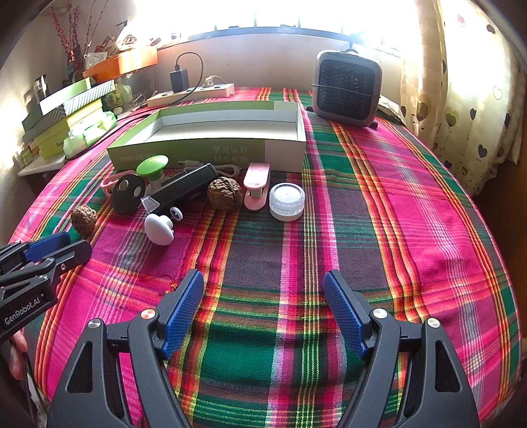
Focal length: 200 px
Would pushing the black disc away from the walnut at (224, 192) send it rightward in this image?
no
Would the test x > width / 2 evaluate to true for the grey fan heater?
yes
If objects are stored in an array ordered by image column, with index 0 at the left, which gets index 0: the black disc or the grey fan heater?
the black disc
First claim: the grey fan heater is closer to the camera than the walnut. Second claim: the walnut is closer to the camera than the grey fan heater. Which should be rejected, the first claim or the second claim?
the first claim
